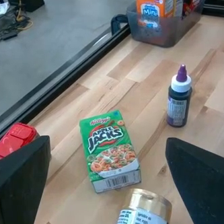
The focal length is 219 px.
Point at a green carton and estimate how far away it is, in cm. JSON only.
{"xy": [108, 130], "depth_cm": 35.7}
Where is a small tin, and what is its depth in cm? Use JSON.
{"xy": [144, 210], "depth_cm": 24.6}
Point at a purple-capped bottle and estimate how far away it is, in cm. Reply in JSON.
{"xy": [179, 102], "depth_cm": 33.5}
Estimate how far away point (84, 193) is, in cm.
33.5
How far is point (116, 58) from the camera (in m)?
0.55
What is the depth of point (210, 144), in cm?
34.5
